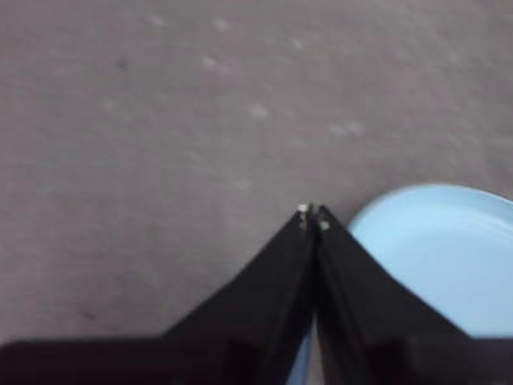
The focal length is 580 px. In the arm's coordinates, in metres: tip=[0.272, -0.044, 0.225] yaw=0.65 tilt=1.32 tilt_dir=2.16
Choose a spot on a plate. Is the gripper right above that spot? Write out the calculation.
Plate: at (496, 268)
Where the gripper would land: below the picture
Gap right in the picture ≈ 0.179 m
Gap up in the picture ≈ 0.184 m
Picture right, in the arm's axes = (cos(yaw), sin(yaw)) = (cos(0.65), sin(0.65)) = (0.796, 0.605)
Picture up, in the arm's axes = (-sin(yaw), cos(yaw)) = (-0.605, 0.796)
Move = gap right × picture right + gap up × picture up = 0.179 × (0.796, 0.605) + 0.184 × (-0.605, 0.796) = (0.031, 0.255) m
Target = tip + move = (0.272, -0.044) + (0.031, 0.255) = (0.303, 0.211) m
Length of the move = √(0.031² + 0.255²) = 0.257 m
Lined up (within 0.02 m)? 0.257 ≥ 0.02, so no
